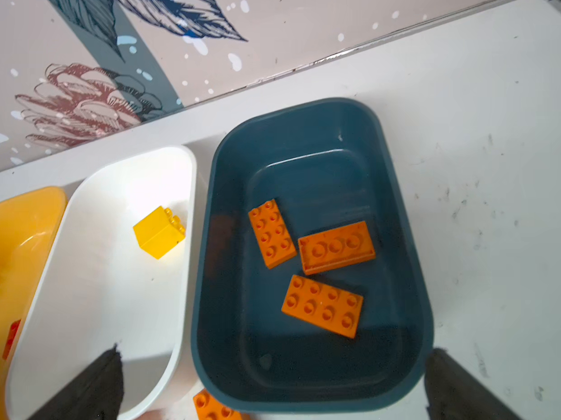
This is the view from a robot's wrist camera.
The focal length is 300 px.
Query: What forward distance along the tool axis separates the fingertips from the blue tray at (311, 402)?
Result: 1.8 inches.
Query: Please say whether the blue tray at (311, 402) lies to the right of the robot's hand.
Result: yes
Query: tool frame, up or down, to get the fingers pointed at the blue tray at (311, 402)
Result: Down.
